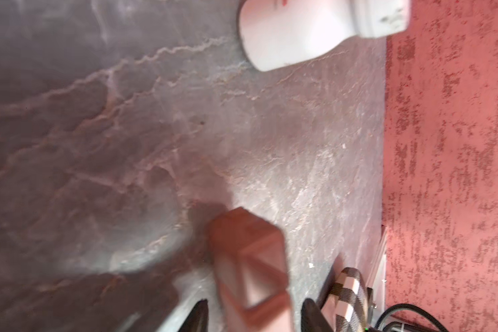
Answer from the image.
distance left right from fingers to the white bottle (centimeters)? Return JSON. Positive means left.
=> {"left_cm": -2.0}
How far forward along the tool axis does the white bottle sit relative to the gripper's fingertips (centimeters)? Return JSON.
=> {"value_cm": 5.9}
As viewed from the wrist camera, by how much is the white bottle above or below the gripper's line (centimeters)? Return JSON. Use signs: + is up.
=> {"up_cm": 10.3}
